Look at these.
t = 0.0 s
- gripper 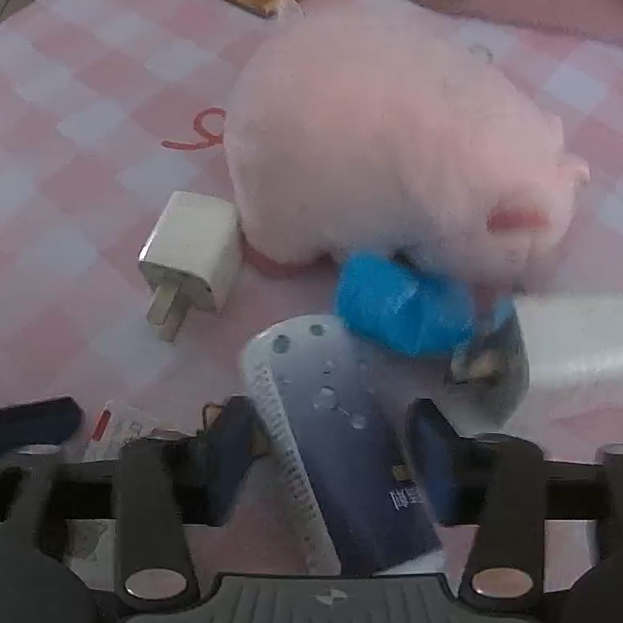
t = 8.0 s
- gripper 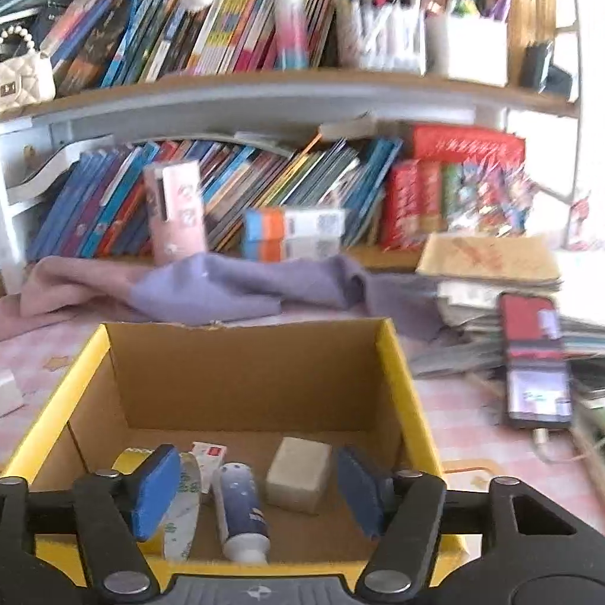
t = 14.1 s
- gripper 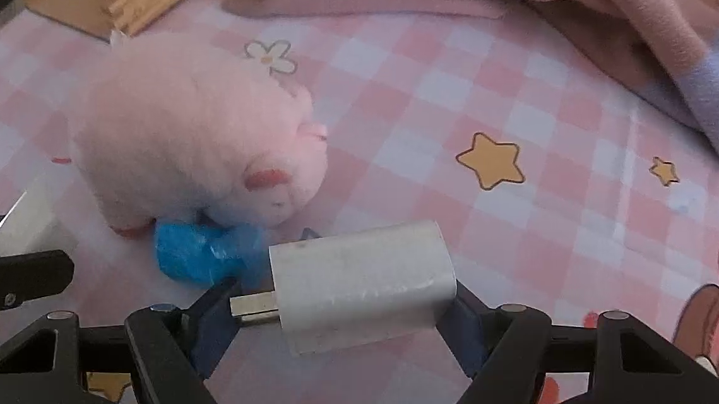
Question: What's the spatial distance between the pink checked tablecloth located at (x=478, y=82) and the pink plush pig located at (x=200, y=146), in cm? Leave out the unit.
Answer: 16.5

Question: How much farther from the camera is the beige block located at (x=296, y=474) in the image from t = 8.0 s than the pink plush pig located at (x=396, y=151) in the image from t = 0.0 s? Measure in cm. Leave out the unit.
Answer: 17.0

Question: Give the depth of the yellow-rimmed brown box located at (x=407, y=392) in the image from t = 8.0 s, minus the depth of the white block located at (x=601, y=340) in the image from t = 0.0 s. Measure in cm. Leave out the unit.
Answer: 12.8

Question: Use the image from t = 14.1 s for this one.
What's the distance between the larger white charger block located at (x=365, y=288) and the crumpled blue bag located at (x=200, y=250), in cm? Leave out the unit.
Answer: 8.1

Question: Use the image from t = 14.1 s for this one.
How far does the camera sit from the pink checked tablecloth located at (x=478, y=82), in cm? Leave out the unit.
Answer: 25.6

